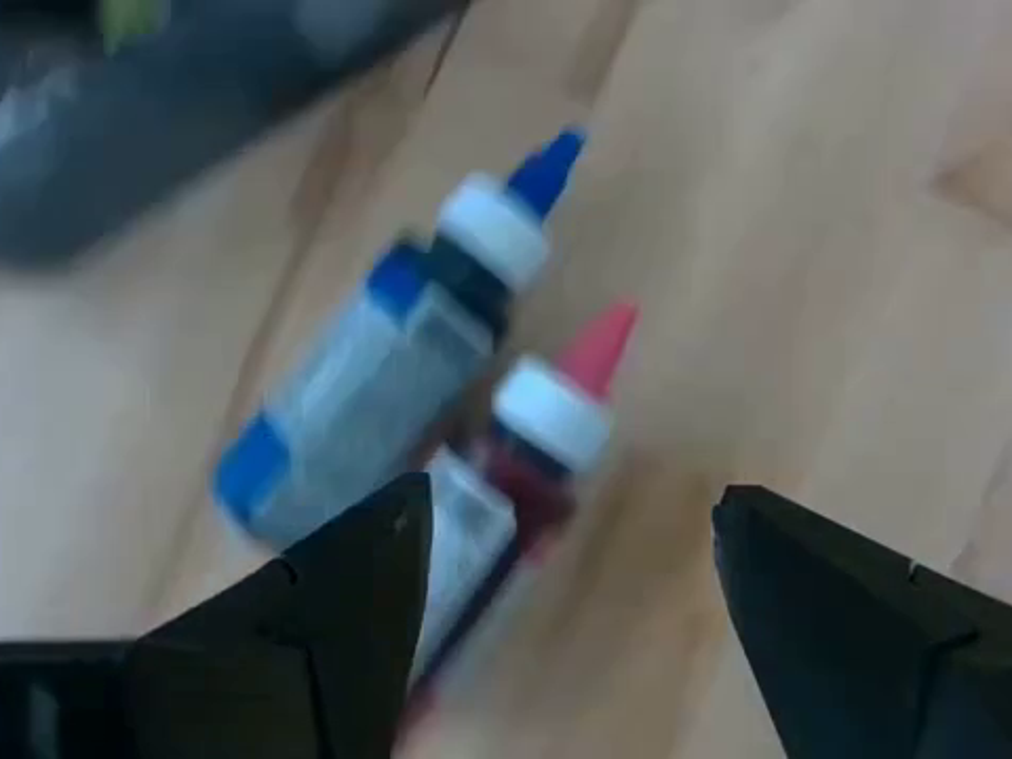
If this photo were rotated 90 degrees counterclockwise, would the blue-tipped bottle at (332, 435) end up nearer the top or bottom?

Bottom.

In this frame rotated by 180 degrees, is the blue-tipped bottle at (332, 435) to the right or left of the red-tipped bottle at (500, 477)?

Right.

